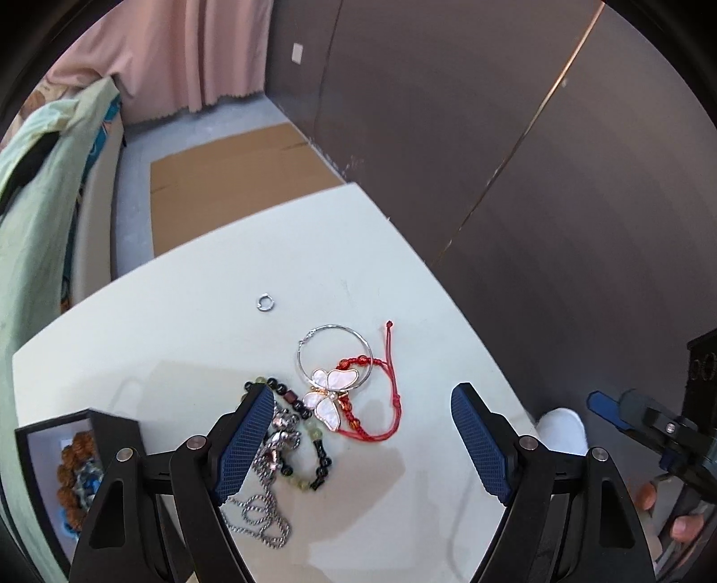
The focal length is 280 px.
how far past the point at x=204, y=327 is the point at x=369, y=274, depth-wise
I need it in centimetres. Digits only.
4.5

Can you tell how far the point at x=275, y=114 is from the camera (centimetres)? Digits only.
108.9

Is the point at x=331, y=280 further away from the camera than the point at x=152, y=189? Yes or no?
No.

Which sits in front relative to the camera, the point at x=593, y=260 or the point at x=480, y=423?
point at x=480, y=423

